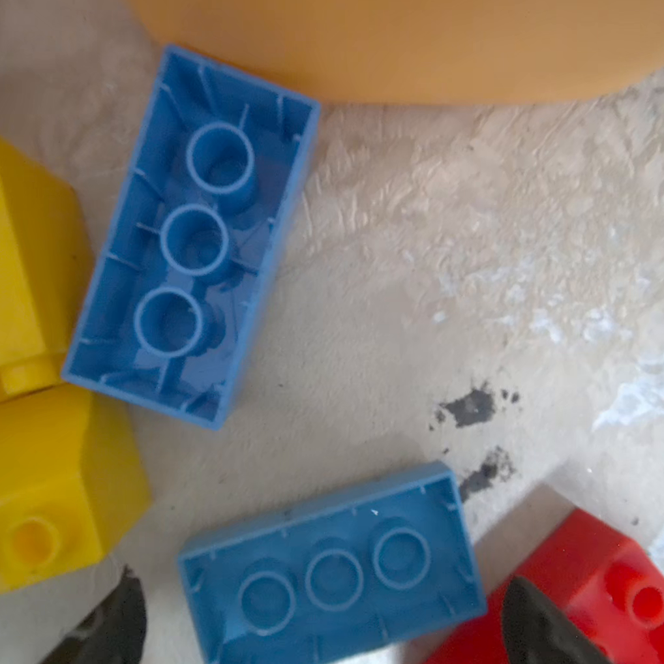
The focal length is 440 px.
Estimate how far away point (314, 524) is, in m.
0.10
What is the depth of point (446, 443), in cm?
11.2
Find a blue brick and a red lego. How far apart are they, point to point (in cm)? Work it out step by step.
Blue brick: at (349, 573), depth ≈ 10.1 cm
Red lego: at (589, 567), depth ≈ 9.7 cm
Difference in the image plane ≈ 5.3 cm
Depth difference = 10.1 − 9.7 = 0.4 cm
Distance = √(difference in the image plane² + depth difference²) = √(5.3² + 0.4²) = 5.3 cm
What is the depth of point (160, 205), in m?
0.10
